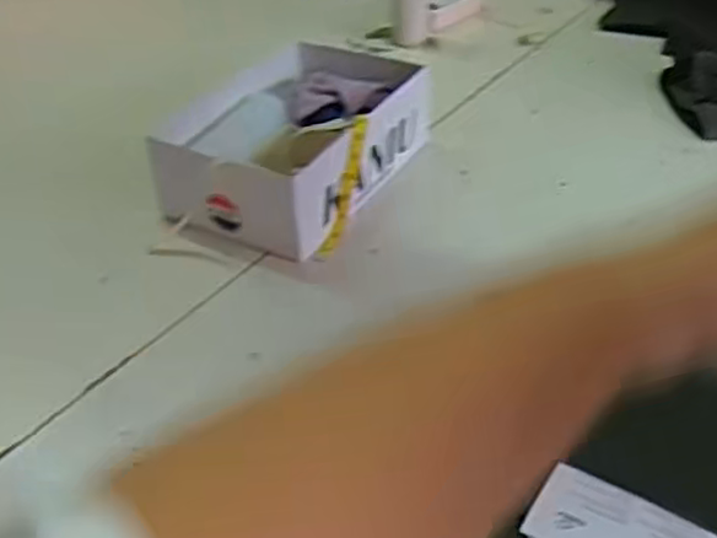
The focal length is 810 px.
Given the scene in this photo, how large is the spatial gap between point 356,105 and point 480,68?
52.2 centimetres

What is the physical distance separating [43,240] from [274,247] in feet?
1.274

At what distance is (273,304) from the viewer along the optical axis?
950 mm

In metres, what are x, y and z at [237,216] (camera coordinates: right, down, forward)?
(-0.154, -0.066, 1.033)

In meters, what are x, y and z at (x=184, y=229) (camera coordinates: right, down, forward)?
(-0.227, -0.052, 1.066)

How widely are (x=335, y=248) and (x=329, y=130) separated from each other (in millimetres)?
242

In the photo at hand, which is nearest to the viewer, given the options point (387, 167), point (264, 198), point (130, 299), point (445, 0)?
point (264, 198)

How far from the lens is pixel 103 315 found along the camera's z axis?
122.7cm

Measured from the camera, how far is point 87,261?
1.233m

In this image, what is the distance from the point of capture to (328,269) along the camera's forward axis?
0.988 m

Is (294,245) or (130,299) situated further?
(130,299)

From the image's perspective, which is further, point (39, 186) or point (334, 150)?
point (39, 186)

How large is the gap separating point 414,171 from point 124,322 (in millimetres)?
499

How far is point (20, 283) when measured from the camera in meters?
1.131

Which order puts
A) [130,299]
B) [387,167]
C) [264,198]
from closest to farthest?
1. [264,198]
2. [387,167]
3. [130,299]

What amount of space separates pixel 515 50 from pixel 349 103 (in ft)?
1.910

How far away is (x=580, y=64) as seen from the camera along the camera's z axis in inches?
59.75

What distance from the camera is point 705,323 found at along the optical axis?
0.267m

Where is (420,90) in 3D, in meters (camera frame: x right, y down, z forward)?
(0.088, -0.254, 1.151)

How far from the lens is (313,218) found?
100.7 cm

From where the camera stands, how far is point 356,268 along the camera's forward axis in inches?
38.71

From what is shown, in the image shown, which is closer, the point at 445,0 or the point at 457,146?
the point at 457,146

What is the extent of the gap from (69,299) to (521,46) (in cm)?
98.2
